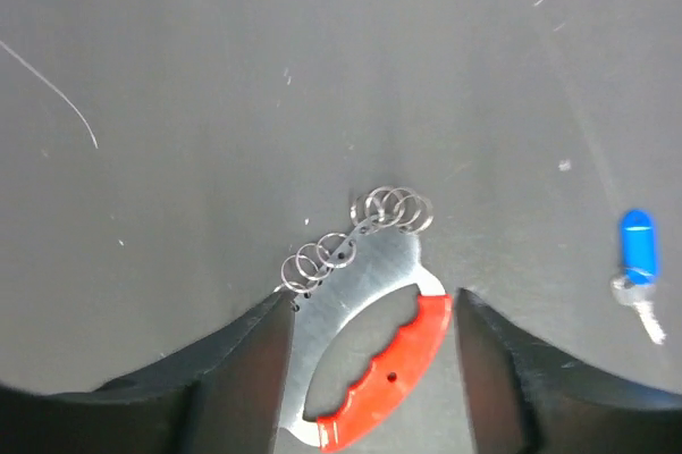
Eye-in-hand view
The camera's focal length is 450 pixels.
Along the gripper's pointing direction, the blue key near (639, 241) lies ahead of the fingertips by 0.110m.
Seen from the wrist camera, the red handle near (394, 371) is offset from the fingertips by 0.014m right.
The camera is separated from the red handle near (394, 371) by 0.268m.
